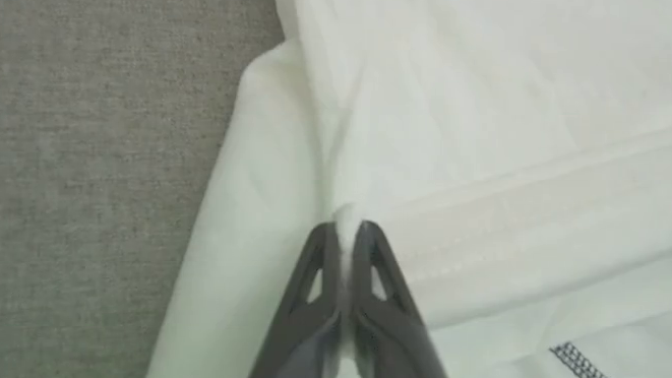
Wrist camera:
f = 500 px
Who is nearer to the camera, the white fabric near (492, 222) or the spot at (74, 303)?
The spot at (74, 303)
Say the depth of the spot at (88, 340). A rough figure will do.
Around 11 centimetres
Estimate depth: the spot at (504, 269). A rough figure will do.
Around 15 centimetres
How far away does the spot at (457, 238) sit from the point where this was shot? A rough figure will do.
Around 15 centimetres
Check whether the spot at (94, 361) lies at a greater depth than the spot at (547, 251). Answer yes or no.
No
Tell me the distance between the camera and the spot at (20, 294). A rough figure will do.
Around 11 centimetres
